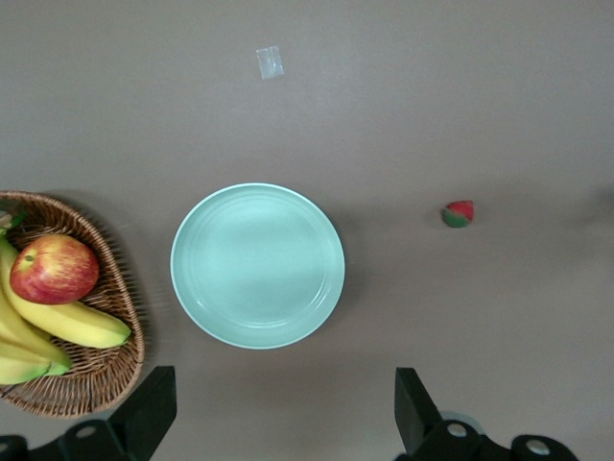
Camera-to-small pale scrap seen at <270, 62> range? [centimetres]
39.7
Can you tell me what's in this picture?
A robot gripper's two dark fingers reach in over a gray surface holding a round light teal plate, a wicker basket of fruit and a small red and green object.
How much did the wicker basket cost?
Can't tell from the photo.
